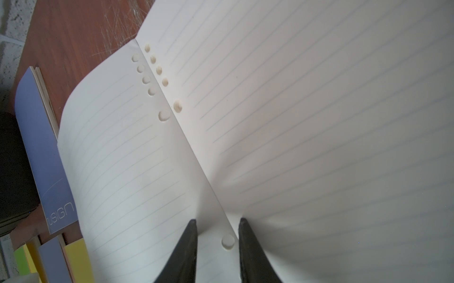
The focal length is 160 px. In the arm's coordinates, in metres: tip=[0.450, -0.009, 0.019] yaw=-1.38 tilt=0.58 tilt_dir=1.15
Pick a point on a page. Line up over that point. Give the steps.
Page: pixel (141, 188)
Spot straight below the gripper: (224, 227)
Offset right in the picture ~ -0.062 m
Offset up in the picture ~ 0.015 m
Picture right, in the arm's axes = (cos(yaw), sin(yaw)) = (cos(-1.38), sin(-1.38)) = (0.190, -0.982)
Picture up, in the arm's axes = (-sin(yaw), cos(yaw)) = (0.982, 0.190)
Move = offset right * picture right + offset up * picture up = -0.062 * (0.190, -0.982) + 0.015 * (0.982, 0.190) = (0.003, 0.064) m
Goal = tip + move = (0.450, -0.009) + (0.003, 0.064) = (0.453, 0.055) m
Distance to move = sqrt(0.003**2 + 0.064**2) = 0.064 m
Lined up before the move (within 0.02 m)? 0.064 >= 0.02, so no
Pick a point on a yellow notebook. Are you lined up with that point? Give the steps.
Yellow notebook: pixel (76, 254)
Spot straight below the gripper: (224, 227)
Offset right in the picture ~ -0.236 m
Offset up in the picture ~ -0.122 m
Picture right, in the arm's axes = (cos(yaw), sin(yaw)) = (cos(-1.38), sin(-1.38)) = (0.190, -0.982)
Picture up, in the arm's axes = (-sin(yaw), cos(yaw)) = (0.982, 0.190)
Move = offset right * picture right + offset up * picture up = -0.236 * (0.190, -0.982) + (-0.122) * (0.982, 0.190) = (-0.165, 0.209) m
Goal = tip + move = (0.450, -0.009) + (-0.165, 0.209) = (0.285, 0.200) m
Distance to move = sqrt((-0.165)**2 + 0.209**2) = 0.266 m
Lined up (within 0.02 m)? 0.266 >= 0.02, so no
